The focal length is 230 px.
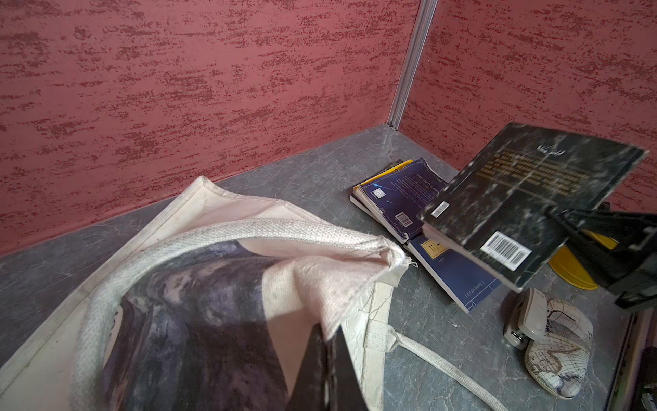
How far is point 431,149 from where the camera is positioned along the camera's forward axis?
2.671ft

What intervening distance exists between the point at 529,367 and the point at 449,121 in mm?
619

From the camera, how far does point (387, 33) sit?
0.636 meters

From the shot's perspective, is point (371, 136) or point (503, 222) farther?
point (371, 136)

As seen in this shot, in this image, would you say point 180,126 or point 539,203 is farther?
point 180,126

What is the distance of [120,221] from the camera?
1.485ft

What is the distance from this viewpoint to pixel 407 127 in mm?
859

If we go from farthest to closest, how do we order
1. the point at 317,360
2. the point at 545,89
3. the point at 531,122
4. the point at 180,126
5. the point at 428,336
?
the point at 531,122 → the point at 545,89 → the point at 180,126 → the point at 428,336 → the point at 317,360

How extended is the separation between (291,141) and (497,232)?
20.34 inches

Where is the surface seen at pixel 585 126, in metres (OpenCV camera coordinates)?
(0.567, -0.158, 0.502)

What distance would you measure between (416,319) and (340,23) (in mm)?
599

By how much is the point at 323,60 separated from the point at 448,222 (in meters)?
0.464

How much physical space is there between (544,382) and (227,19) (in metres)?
0.716

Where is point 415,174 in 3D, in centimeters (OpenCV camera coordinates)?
(21.2, -6.4, 54.7)

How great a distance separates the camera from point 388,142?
2.465ft

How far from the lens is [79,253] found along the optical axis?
0.402 meters

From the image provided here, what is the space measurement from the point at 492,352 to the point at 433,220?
0.231m

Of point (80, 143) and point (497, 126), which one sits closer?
point (80, 143)

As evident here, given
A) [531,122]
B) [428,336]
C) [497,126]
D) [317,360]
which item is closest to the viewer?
[317,360]

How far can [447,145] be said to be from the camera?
2.507 ft

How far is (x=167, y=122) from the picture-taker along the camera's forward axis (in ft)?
1.440

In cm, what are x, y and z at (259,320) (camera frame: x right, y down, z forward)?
(-3.5, 5.7, 12.1)

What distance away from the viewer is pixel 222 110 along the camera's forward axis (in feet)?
1.592
